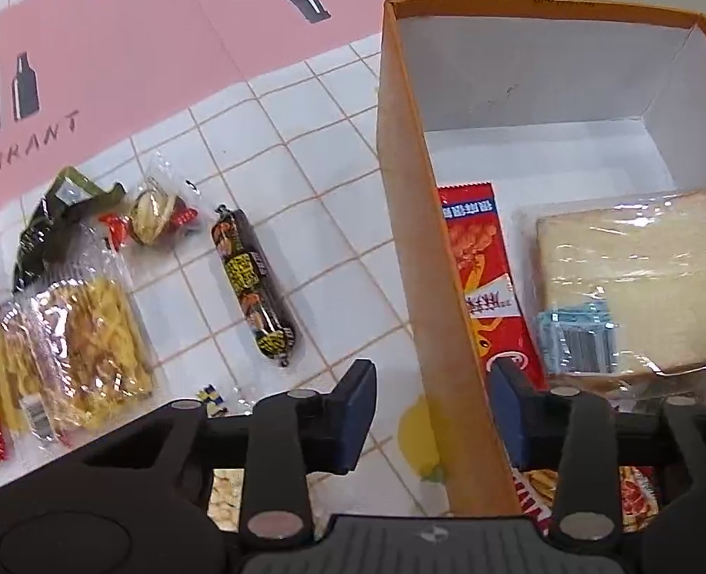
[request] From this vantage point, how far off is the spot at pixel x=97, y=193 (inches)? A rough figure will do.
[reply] 13 inches or so.
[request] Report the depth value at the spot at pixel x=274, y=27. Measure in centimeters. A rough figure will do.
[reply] Its depth is about 39 centimeters.
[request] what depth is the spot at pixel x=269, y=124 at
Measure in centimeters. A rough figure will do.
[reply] The spot at pixel x=269, y=124 sits about 35 centimeters away.
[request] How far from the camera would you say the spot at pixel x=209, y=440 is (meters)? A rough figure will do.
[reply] The camera is 0.09 meters from the spot at pixel x=209, y=440.
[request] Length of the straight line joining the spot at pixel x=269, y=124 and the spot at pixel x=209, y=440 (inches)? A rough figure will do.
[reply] Best guess: 11 inches.
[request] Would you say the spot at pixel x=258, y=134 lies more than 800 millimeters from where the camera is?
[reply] No
